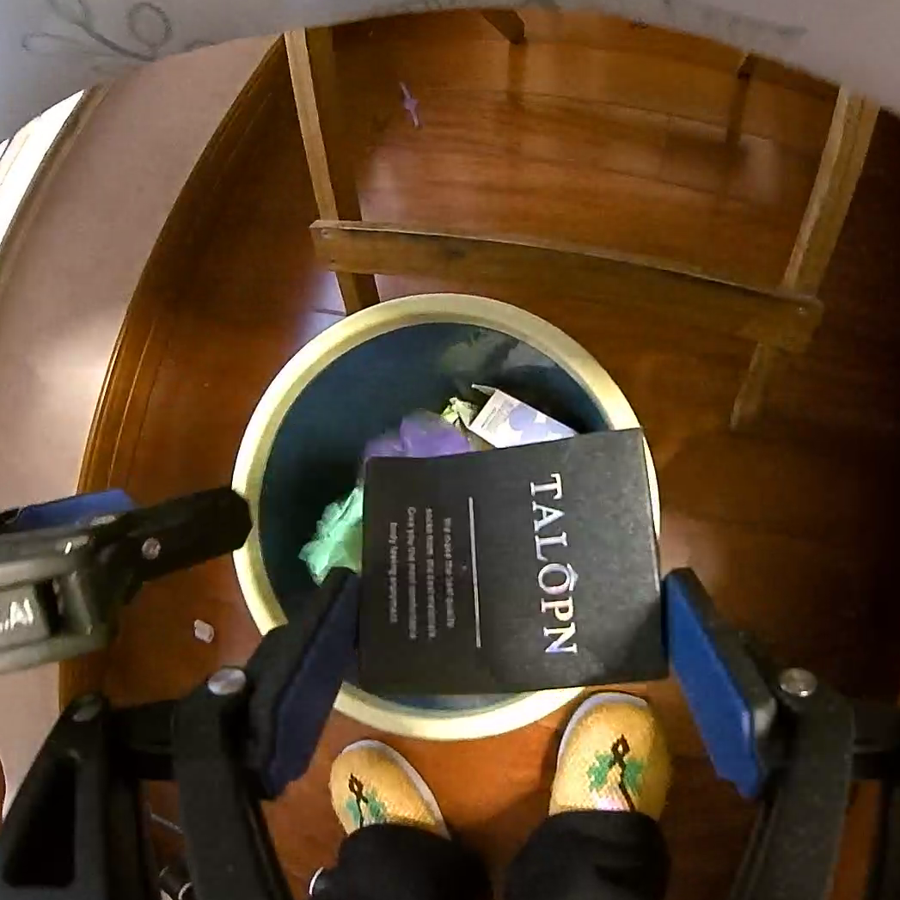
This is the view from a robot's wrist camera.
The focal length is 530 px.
[request] What's the actual width across the black box?
A) 6 inches B) 3 inches
[reply] B) 3 inches
